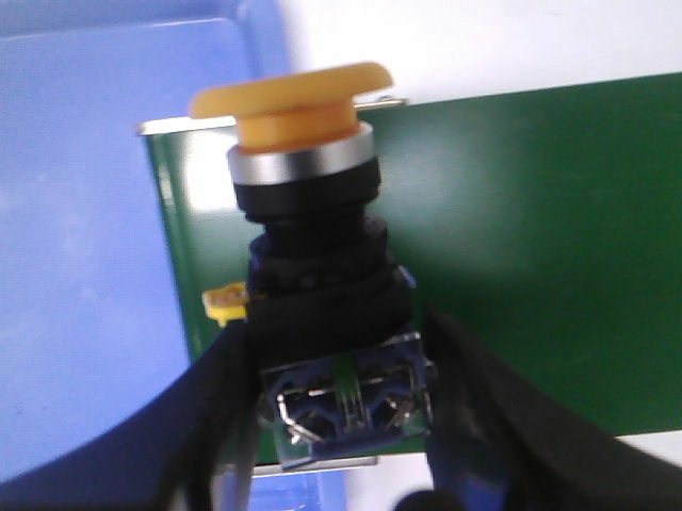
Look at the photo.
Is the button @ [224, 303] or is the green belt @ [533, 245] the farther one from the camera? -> the green belt
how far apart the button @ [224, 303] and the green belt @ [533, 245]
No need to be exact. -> 14 centimeters
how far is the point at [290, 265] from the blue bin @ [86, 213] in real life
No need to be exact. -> 21 centimeters
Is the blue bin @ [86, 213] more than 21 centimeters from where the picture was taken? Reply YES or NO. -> YES
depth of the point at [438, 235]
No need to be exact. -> 21 centimeters
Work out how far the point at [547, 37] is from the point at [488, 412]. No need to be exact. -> 23 centimeters
